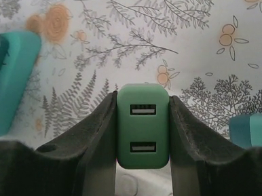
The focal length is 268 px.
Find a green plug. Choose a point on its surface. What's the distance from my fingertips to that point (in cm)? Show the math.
Where the fingertips would meet: at (145, 102), depth ≈ 14.9 cm
Green plug: at (142, 136), depth ≈ 12.1 cm
Ahead = object depth - fingertip depth = 12.1 - 14.9 = -2.8 cm
Right of the fingertips ≈ -0.1 cm
Down from the fingertips ≈ 1.2 cm
Total distance = sqrt(ahead^2 + right^2 + down^2) = sqrt((-2.8)^2 + (-0.1)^2 + 1.2^2) = 3.0 cm
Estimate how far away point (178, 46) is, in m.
0.221
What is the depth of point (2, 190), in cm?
3.1
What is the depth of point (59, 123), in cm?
29.8
